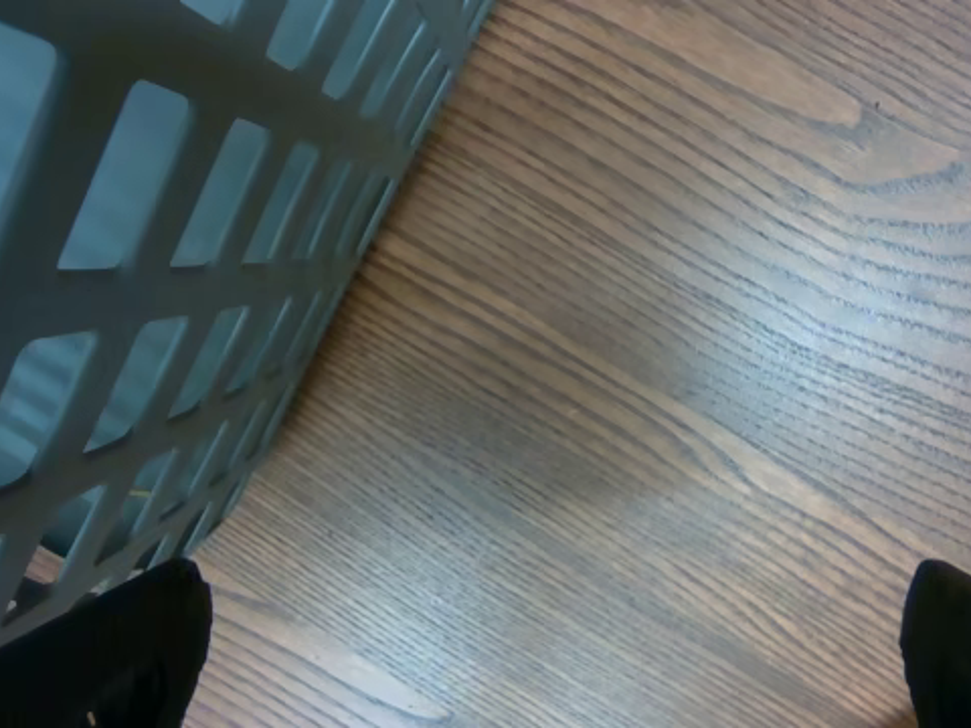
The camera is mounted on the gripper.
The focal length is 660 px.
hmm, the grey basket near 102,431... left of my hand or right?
left
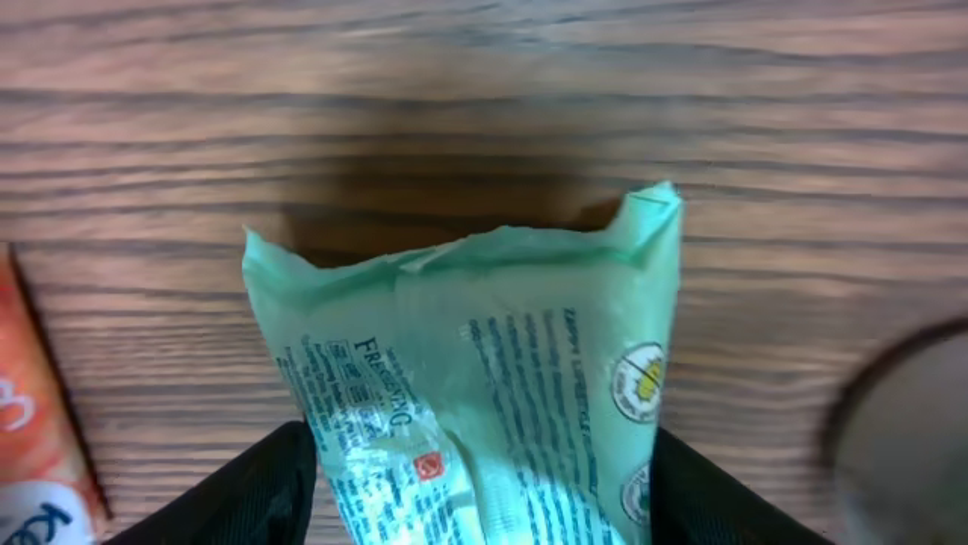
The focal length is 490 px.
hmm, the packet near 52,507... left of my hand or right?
left
